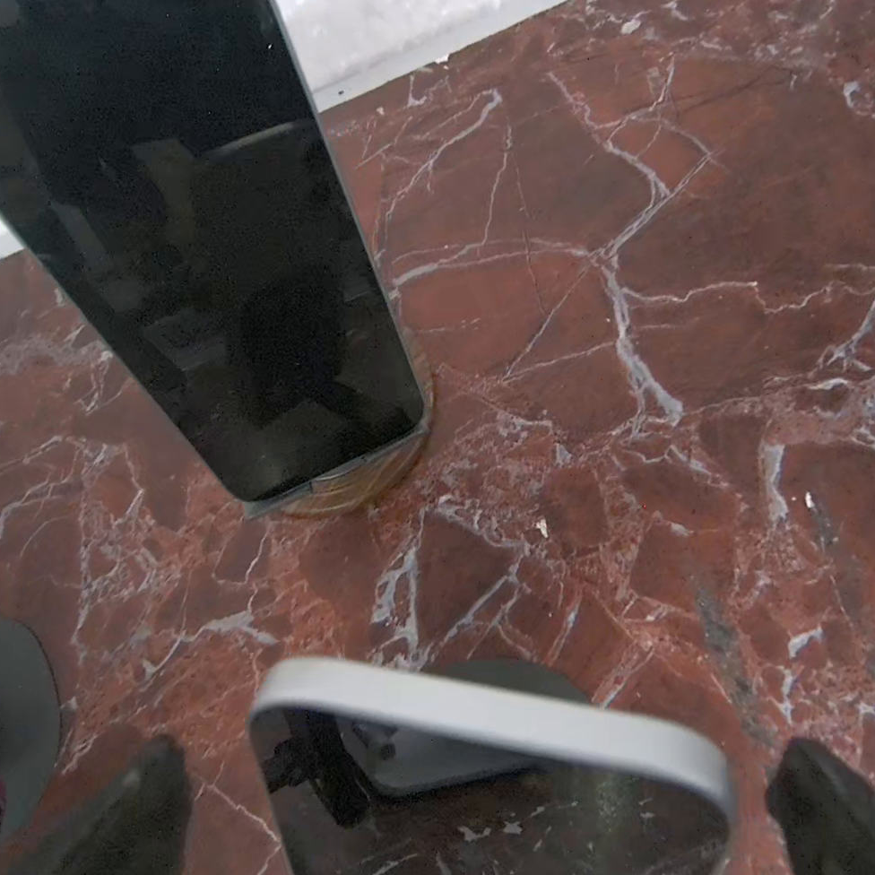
[request] If the gripper moved right, as seen from its wrist camera, would that carry it toward the phone seen at (80, 37)?
[reply] no
[request] Between the phone seen at (80, 37) and the image centre, which has the larger pixel x-coordinate, the object or the centre?
[reply] the centre
